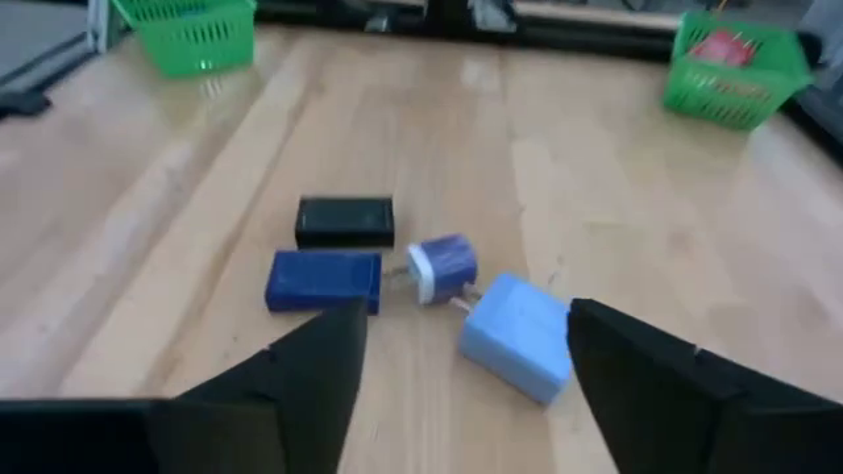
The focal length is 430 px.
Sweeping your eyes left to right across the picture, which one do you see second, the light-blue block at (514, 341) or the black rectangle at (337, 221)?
the light-blue block
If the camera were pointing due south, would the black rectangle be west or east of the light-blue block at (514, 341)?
east
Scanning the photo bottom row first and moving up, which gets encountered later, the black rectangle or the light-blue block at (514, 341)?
the black rectangle
